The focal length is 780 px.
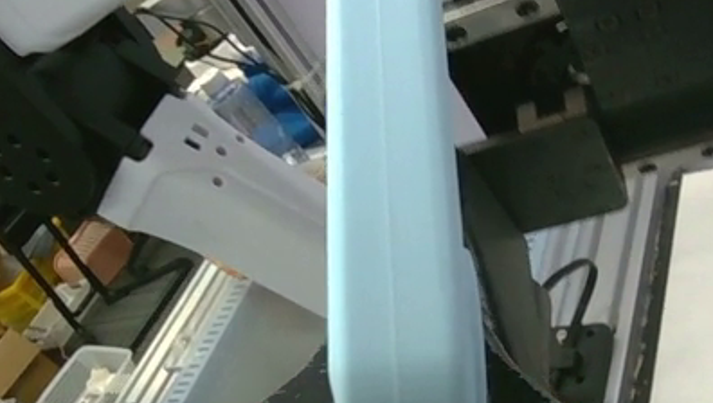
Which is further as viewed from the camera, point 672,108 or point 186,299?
point 186,299

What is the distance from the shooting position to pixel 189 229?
385 mm

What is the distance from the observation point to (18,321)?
3.03 meters

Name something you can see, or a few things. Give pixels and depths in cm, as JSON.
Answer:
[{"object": "blue case", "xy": [402, 193], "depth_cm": 6.9}]

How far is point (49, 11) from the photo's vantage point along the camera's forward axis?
320 millimetres

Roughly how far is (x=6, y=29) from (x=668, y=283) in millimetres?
453

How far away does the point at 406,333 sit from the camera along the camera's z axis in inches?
2.52

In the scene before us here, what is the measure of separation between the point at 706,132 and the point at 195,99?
0.25 meters

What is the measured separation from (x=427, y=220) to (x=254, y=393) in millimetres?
710

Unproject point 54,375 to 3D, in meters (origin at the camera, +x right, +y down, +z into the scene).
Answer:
(-1.044, 0.609, 2.781)

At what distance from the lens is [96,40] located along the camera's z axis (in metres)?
0.36

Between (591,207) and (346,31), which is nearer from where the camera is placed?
(346,31)

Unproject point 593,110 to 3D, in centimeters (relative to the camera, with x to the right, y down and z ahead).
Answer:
(6.9, -2.7, 22.4)

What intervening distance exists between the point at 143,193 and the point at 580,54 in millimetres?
235

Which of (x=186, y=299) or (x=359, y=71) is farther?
(x=186, y=299)

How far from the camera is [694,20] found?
0.19 m

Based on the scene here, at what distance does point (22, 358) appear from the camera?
2741mm

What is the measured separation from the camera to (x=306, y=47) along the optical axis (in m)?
0.76
